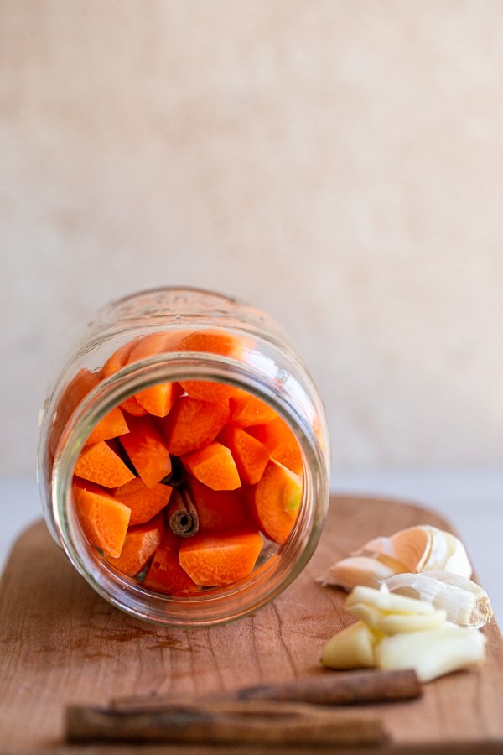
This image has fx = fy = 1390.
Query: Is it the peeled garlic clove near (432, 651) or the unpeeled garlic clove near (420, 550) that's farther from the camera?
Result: the unpeeled garlic clove
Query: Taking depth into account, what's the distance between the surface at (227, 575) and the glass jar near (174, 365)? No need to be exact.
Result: 6 centimeters
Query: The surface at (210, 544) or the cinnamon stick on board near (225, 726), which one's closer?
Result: the cinnamon stick on board near (225, 726)
